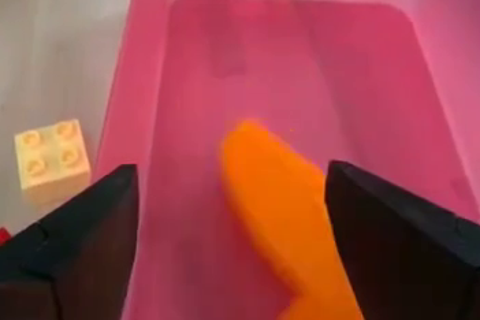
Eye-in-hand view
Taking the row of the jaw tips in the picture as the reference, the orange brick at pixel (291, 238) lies below it.
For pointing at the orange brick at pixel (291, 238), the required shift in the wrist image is down.
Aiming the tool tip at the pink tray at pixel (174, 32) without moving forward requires 2.8 centimetres left and 0.2 centimetres up.
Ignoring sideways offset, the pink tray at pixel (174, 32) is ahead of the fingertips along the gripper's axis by 19.2 centimetres.
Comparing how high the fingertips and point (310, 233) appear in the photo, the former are higher.
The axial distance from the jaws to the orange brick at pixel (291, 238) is 5.0 centimetres.
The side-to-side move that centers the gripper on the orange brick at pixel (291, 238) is 2.5 centimetres right.
